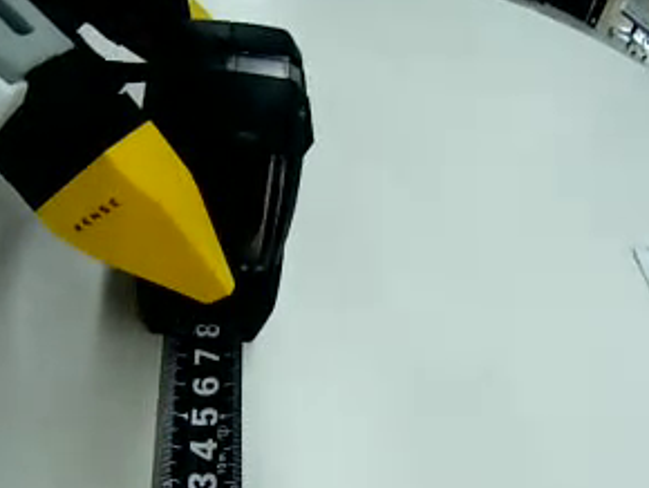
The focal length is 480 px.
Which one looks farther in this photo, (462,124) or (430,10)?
(430,10)

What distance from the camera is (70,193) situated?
0.085 meters

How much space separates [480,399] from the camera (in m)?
0.165

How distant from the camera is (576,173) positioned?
0.296 m

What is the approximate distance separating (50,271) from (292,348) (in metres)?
0.094

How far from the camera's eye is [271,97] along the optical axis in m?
0.115

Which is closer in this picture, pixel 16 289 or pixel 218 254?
pixel 218 254

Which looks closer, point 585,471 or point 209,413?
point 209,413

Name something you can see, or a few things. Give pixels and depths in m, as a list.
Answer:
- blade (200,446): 0.114 m
- tape measure case (240,153): 0.112 m

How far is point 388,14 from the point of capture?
0.392 metres

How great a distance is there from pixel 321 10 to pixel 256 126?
304mm

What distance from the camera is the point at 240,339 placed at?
0.145 m

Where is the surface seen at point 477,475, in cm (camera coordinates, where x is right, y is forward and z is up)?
(5.8, 14.6, -7.6)

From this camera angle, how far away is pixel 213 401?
124mm

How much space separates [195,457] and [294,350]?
5.6 cm

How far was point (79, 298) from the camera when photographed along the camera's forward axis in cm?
15.1

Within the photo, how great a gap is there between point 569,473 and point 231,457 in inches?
5.33

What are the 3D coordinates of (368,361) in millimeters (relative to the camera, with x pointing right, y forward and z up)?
(16, 164, -41)
